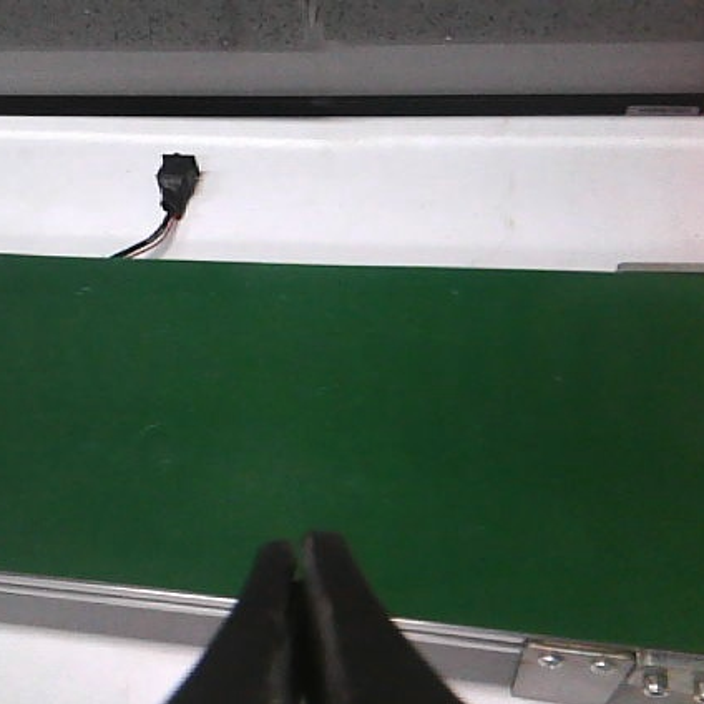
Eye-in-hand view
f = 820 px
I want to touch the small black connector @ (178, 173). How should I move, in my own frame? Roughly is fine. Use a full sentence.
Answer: Relative to the gripper's fingertips, the small black connector @ (178, 173) is positioned 3 inches to the left, 1 inch up and 15 inches forward.
